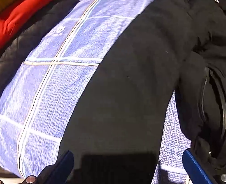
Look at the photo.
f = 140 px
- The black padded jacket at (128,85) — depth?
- 16.3 centimetres.
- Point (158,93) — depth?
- 16.1 centimetres.
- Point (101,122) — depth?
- 14.9 centimetres.
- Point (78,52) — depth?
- 26.7 centimetres.
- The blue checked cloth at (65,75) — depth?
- 24.9 centimetres.
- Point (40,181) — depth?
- 6.1 centimetres.
